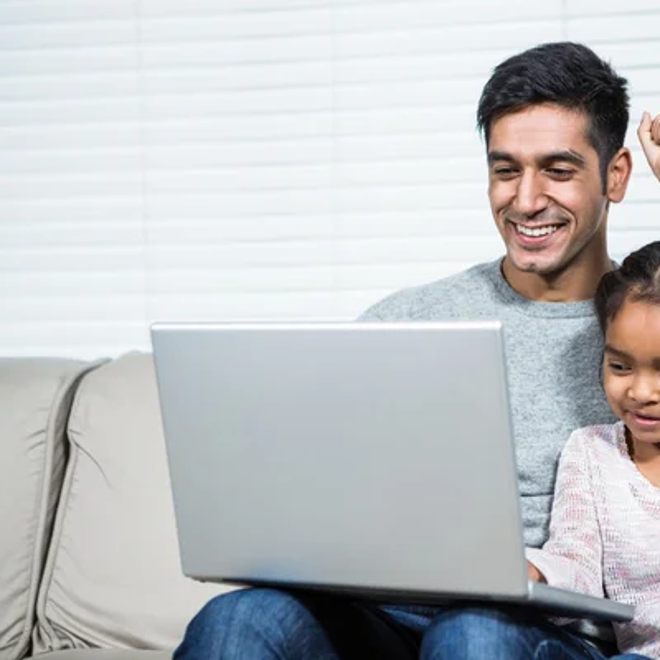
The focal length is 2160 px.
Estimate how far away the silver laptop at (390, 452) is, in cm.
164.0
